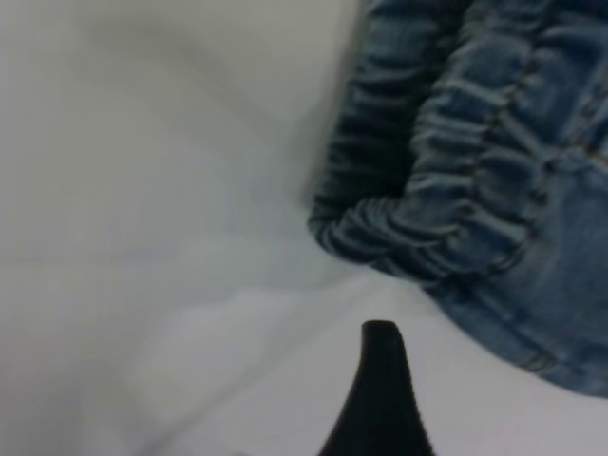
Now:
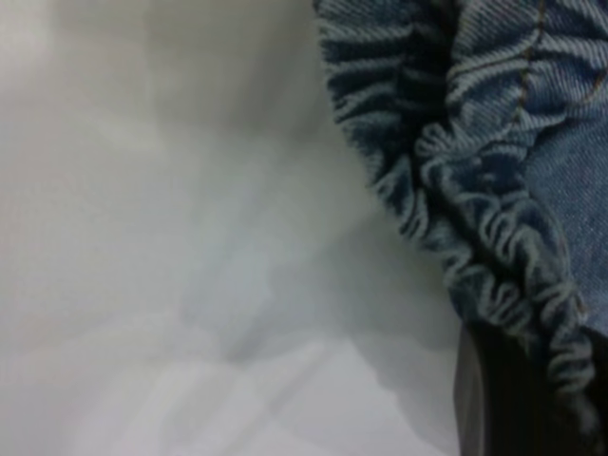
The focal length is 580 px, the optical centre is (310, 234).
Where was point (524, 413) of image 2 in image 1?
on the gripper
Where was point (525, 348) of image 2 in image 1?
on the gripper
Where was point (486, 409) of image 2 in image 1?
on the gripper
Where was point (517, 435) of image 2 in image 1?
on the gripper
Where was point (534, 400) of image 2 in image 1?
on the gripper
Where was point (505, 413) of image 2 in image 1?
on the gripper
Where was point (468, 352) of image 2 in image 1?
on the gripper
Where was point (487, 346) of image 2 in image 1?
on the gripper
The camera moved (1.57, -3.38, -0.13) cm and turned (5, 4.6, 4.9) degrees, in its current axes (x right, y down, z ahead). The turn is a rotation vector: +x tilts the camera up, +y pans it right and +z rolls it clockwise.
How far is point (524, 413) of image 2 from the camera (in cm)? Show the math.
Match in image 1: it moves with the camera, so can't triangulate
Depth: about 9.2 cm
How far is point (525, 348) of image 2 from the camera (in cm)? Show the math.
Match in image 1: it moves with the camera, so can't triangulate
Depth: about 12.1 cm
